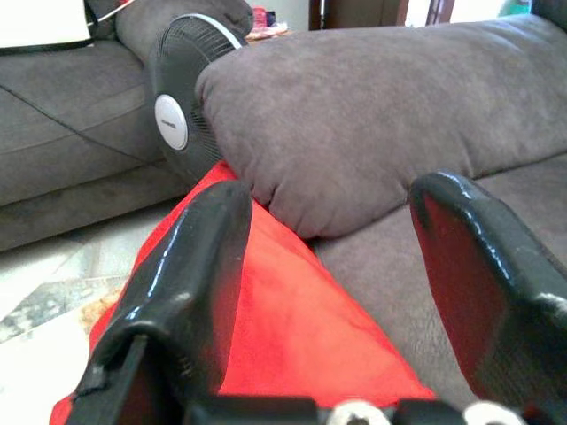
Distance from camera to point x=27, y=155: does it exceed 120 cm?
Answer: No.
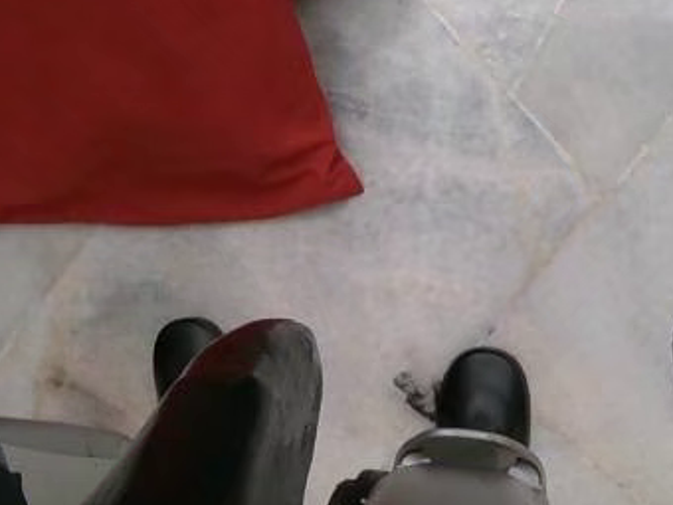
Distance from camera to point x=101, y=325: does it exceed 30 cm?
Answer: Yes.
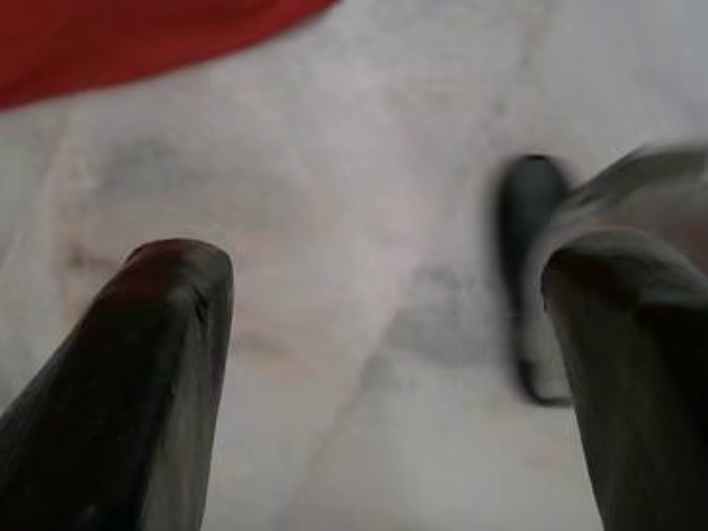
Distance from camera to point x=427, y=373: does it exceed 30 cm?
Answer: Yes.
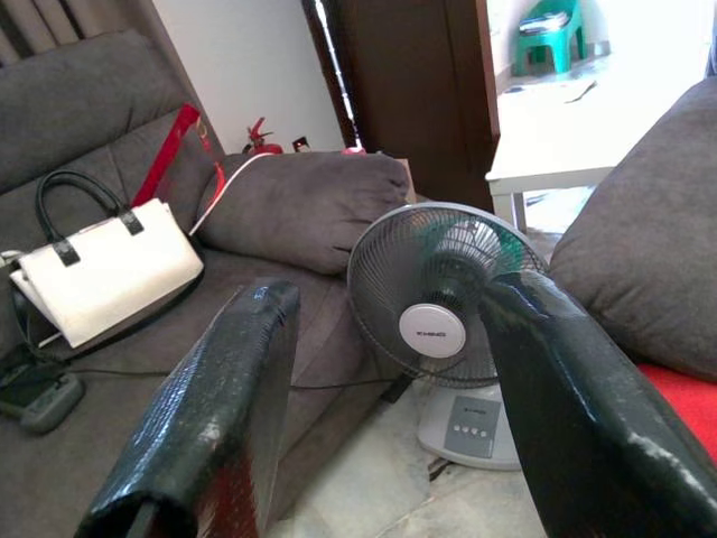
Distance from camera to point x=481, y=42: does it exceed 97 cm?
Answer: Yes.
